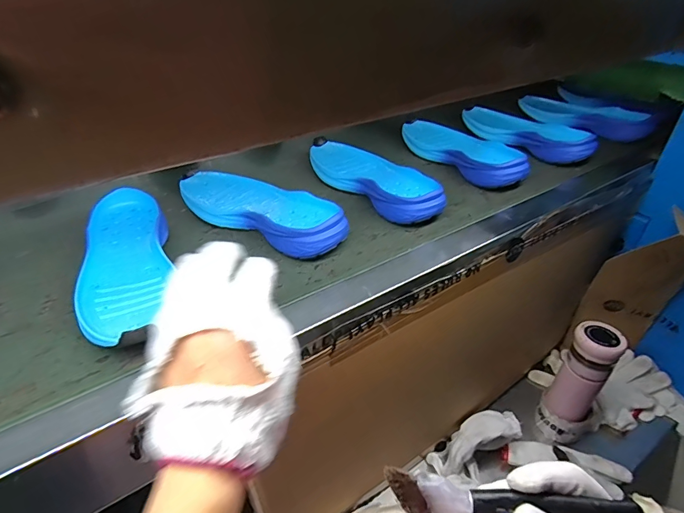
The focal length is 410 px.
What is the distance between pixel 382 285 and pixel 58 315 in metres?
0.32

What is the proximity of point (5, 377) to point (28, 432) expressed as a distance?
0.236 feet

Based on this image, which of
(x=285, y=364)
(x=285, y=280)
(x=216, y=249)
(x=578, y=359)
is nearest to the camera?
(x=285, y=364)

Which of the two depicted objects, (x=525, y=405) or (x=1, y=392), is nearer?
(x=1, y=392)

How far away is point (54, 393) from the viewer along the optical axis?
32.4 centimetres

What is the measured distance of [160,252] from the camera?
0.43 meters

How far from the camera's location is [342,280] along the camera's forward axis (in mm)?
426

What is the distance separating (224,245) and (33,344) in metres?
0.20

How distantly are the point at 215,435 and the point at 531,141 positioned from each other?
66.0 cm

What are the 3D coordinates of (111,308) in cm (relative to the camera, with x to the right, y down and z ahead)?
(-21.3, 4.8, 37.9)

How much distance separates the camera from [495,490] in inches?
10.16

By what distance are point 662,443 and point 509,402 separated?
0.899 ft

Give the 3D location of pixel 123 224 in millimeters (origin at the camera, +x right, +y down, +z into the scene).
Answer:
(-257, -38, 482)

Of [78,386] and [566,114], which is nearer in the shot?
[78,386]

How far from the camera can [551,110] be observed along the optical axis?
82.5cm

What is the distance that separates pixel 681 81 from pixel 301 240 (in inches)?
26.55

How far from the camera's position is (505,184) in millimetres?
576

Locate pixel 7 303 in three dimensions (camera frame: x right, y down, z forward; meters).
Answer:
(-0.332, 0.047, 0.406)

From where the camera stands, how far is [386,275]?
43.6 centimetres

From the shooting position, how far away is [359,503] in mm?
645

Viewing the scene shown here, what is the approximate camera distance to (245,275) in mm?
306

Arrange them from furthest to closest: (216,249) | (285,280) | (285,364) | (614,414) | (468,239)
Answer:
(614,414), (468,239), (285,280), (216,249), (285,364)

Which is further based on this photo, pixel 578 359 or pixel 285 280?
pixel 578 359
